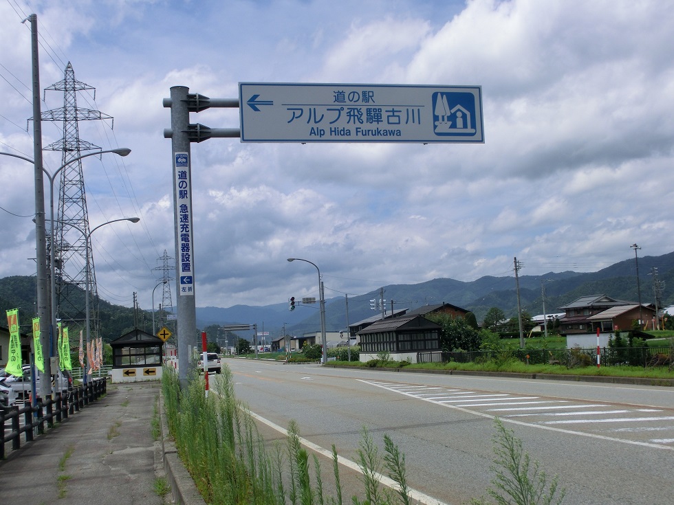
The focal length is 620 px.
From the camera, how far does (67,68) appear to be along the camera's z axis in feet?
152

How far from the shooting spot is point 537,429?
10422 mm

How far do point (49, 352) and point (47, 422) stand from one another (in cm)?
177

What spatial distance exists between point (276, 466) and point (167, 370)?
727 centimetres

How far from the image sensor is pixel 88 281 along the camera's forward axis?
102ft

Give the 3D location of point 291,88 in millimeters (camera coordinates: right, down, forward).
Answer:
(-806, -2886, 10938)

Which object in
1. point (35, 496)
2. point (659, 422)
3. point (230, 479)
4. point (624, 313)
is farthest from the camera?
point (624, 313)

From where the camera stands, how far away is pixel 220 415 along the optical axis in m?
7.32

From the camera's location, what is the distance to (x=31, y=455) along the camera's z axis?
37.3 feet

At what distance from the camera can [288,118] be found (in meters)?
10.9

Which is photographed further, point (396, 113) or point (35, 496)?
point (396, 113)

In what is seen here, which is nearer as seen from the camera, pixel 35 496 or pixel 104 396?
pixel 35 496

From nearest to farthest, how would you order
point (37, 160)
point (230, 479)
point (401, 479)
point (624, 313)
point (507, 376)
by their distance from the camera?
point (401, 479) → point (230, 479) → point (37, 160) → point (507, 376) → point (624, 313)

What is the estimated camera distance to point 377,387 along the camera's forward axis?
22.9m

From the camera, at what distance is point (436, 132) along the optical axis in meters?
11.2

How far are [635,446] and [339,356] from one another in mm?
54495

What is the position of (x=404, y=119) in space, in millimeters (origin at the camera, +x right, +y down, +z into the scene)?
(1208, -2380, 11062)

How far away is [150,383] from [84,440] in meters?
25.6

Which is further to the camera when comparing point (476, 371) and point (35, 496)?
point (476, 371)

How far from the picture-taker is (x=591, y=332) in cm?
3625

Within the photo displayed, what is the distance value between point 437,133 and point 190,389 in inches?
242

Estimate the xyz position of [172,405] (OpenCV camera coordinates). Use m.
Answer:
(-3.15, 2.93, 11.91)

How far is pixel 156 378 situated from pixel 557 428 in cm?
3292
